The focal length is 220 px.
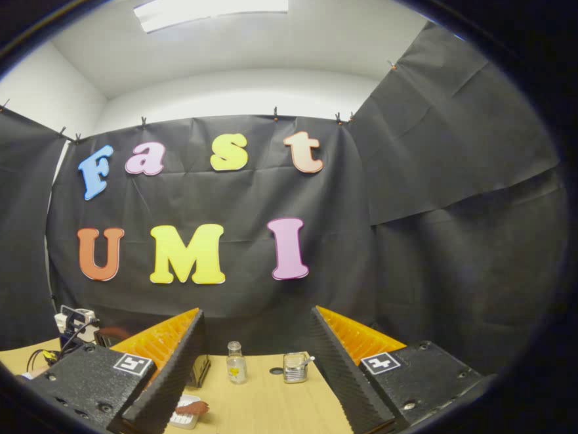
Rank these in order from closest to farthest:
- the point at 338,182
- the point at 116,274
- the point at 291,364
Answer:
the point at 291,364
the point at 116,274
the point at 338,182

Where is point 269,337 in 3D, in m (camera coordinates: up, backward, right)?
(-0.616, -0.808, -0.067)

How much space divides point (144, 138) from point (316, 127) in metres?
1.014

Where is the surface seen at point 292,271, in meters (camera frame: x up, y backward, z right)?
(-0.272, -0.904, 0.022)

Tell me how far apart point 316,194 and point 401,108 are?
0.651 m

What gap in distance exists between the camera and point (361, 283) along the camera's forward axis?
94.0 centimetres

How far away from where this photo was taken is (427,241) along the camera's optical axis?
0.662 meters

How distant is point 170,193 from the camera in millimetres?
900

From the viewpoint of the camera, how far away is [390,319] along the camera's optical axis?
786 millimetres

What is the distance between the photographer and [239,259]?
0.883 metres

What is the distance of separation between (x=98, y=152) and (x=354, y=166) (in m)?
1.476

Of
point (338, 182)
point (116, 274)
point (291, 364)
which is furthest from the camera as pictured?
point (338, 182)

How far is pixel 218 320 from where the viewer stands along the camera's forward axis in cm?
78.1

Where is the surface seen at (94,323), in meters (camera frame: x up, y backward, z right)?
(-0.583, -0.546, -0.916)

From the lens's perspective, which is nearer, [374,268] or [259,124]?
[374,268]

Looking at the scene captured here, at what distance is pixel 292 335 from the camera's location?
0.833 m

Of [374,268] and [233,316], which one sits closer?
[233,316]

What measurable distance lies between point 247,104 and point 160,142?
668 millimetres

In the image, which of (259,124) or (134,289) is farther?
(259,124)

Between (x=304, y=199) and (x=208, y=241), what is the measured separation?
19.67 inches

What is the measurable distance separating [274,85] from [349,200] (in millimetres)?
1257

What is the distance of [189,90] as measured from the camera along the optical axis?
4.159 ft

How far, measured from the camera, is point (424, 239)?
2.232 feet
